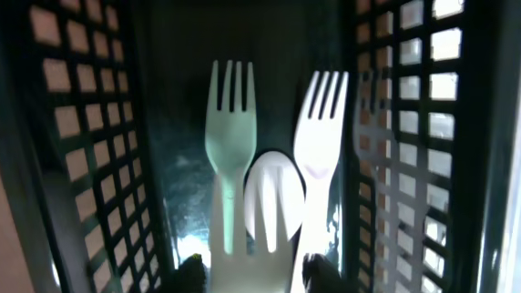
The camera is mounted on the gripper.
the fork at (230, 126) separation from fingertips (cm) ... 6.9
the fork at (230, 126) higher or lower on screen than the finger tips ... higher
